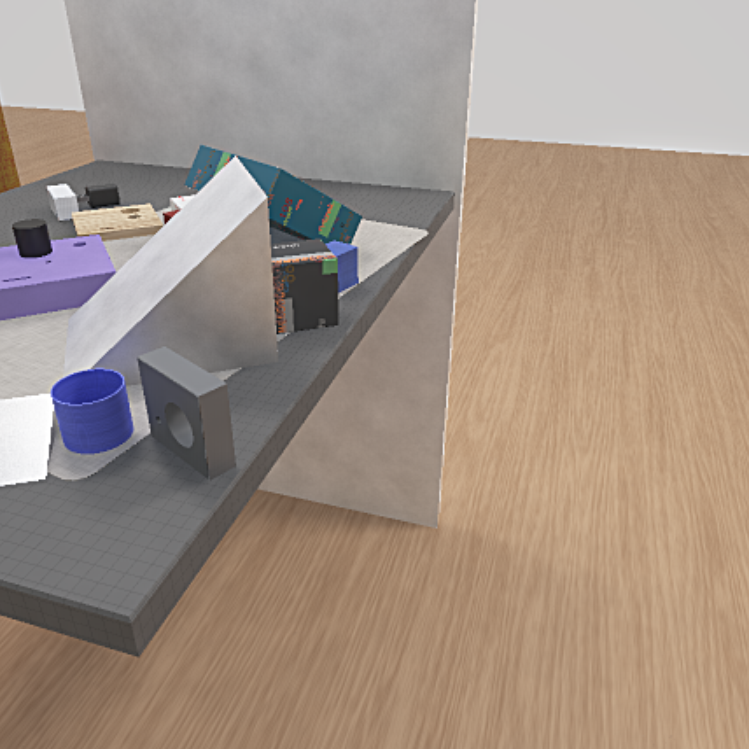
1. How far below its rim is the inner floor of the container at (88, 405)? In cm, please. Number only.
3.6
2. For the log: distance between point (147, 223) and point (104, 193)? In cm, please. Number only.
14.1
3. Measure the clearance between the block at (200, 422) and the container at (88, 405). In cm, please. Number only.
1.4
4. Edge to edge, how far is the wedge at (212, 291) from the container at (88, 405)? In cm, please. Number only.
3.7
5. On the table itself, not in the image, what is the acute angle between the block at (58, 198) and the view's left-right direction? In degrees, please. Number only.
59
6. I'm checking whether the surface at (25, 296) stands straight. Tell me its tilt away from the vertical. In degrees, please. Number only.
0
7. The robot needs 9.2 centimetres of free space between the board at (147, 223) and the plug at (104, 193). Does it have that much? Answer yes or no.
No.
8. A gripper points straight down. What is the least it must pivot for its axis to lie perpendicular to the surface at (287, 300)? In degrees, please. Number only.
90
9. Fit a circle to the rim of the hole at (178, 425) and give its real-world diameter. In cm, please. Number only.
3.2
